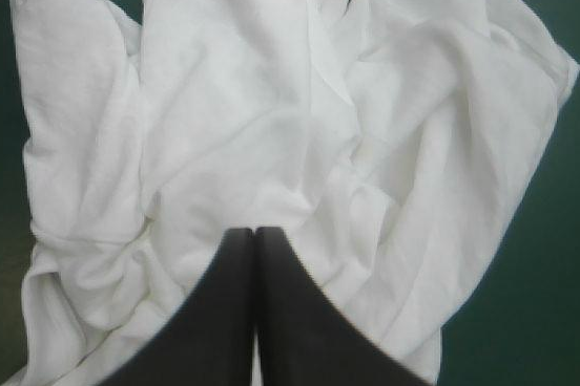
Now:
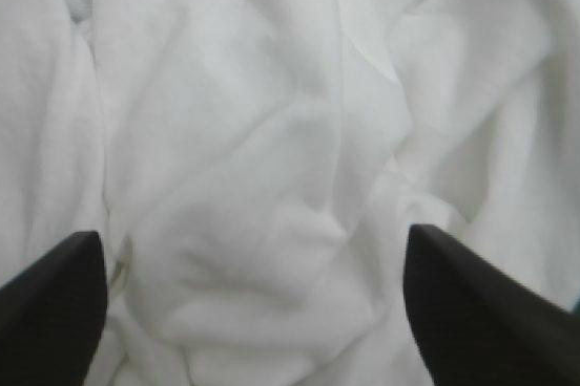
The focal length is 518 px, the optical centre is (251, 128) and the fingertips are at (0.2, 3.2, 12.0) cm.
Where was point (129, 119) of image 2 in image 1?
[162, 118]
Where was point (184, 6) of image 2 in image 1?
[204, 46]
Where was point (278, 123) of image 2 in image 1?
[265, 122]
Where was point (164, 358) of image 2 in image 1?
[175, 289]
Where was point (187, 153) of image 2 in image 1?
[200, 142]
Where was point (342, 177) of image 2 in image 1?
[309, 163]
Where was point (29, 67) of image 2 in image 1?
[95, 82]
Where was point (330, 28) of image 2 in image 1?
[303, 63]
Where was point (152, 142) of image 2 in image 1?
[177, 134]
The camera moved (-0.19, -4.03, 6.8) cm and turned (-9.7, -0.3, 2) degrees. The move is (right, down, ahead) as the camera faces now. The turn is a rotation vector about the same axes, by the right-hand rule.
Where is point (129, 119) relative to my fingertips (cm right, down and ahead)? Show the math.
Match in image 1: (162, 118)
Lens distortion: small
With the camera's turn undone = (162, 118) rotated by (9.7, 0.3, -2) degrees = (161, 32)
Disparity in y = 32 − 119 = -87 px
Pixels from centre = 32 − 128 = -96 px
Depth = (focal length × move down − pixels from centre × move ahead) ÷ disparity = (518 × (-4.03) − (-96) × 6.8) ÷ (-87) = (-2087.54 − (-652.8)) ÷ (-87) = -1434.74 ÷ (-87) = 16.5 cm
Right of the camera = (x − centre x) × depth ÷ focal length = (129 − 251) × 16.5 ÷ 518 = -3.9 cm
Down from the camera = (y − centre y) × depth ÷ focal length = (119 − 128) × 16.5 ÷ 518 = -0.3 cm
From the fingertips = (right, down, depth) − fingertips = (-3.9, -0.3, 16.5) − (0.2, 3.2, 12.0) = (-4.1, -3.5, 4.5) cm
Between the fingers? no
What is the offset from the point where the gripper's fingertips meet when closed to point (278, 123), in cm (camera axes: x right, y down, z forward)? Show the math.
Match in image 1: (265, 122)
Lens distortion: small
With the camera's turn undone = (265, 122) rotated by (9.7, 0.3, -2) degrees = (266, 33)
Disparity in y = 33 − 123 = -90 px
Pixels from centre = 33 − 128 = -95 px
Depth = (focal length × move down − pixels from centre × move ahead) ÷ disparity = (518 × (-4.03) − (-95) × 6.8) ÷ (-90) = (-2087.54 − (-646)) ÷ (-90) = -1441.54 ÷ (-90) = 16.0 cm
Right of the camera = (x − centre x) × depth ÷ focal length = (278 − 251) × 16.0 ÷ 518 = 0.8 cm
Down from the camera = (y − centre y) × depth ÷ focal length = (123 − 128) × 16.0 ÷ 518 = -0.2 cm
From the fingertips = (right, down, depth) − fingertips = (0.8, -0.2, 16.0) − (0.2, 3.2, 12.0) = (0.6, -3.4, 4.0) cm
Between the fingers? no
